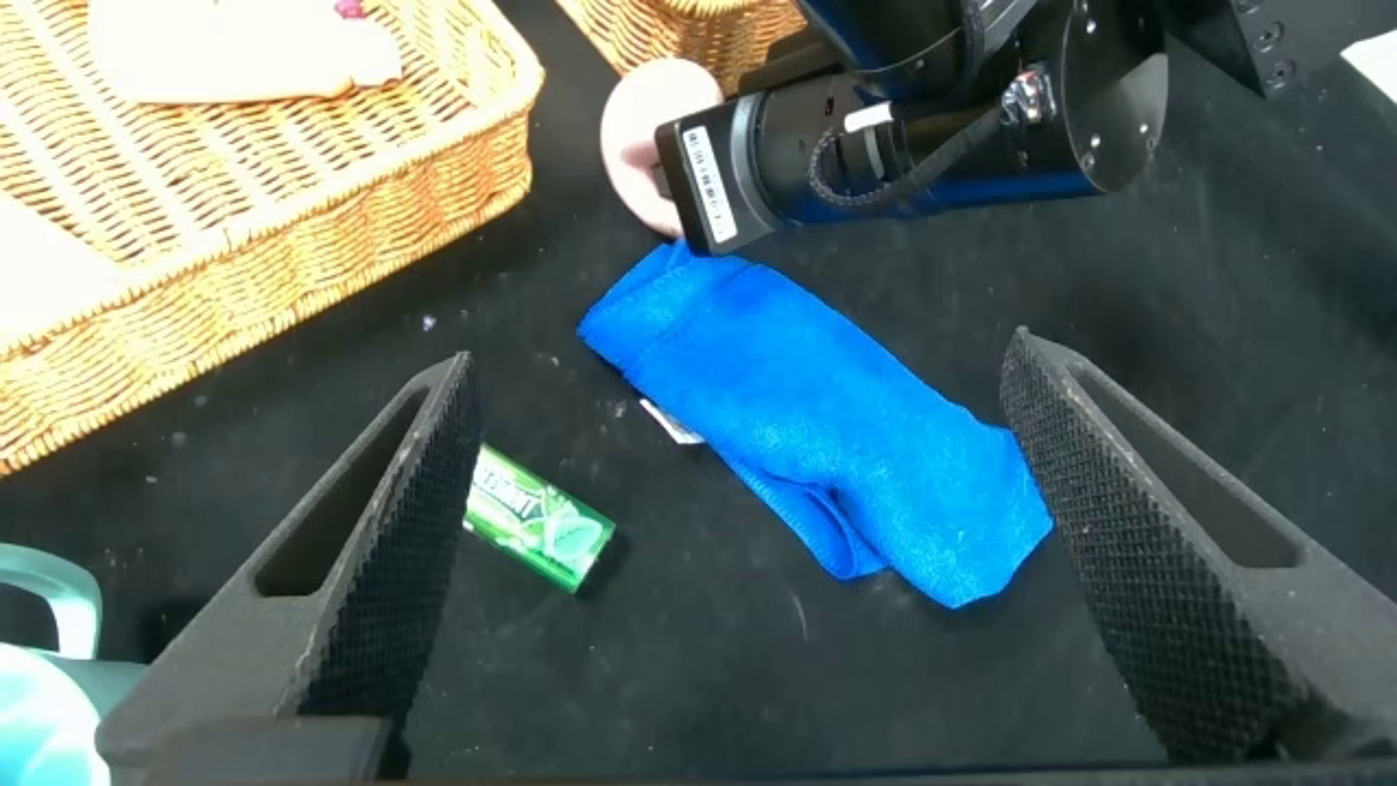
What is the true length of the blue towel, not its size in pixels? Estimated 19.7 centimetres.
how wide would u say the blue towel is Somewhere near 8.2 centimetres.
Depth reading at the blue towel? Roughly 26.6 centimetres.
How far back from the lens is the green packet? 26.7 centimetres or so.
